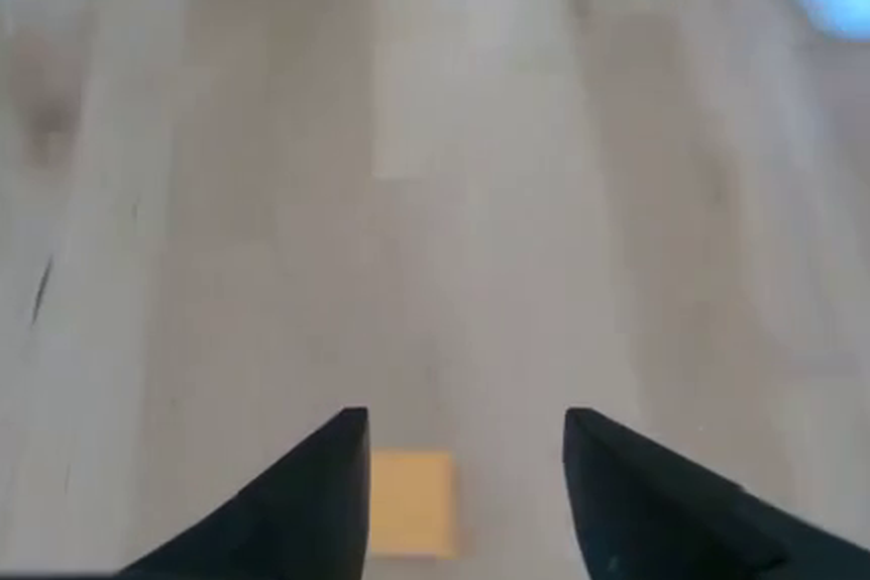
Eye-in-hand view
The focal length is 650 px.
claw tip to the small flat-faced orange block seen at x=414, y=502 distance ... 0.121 m
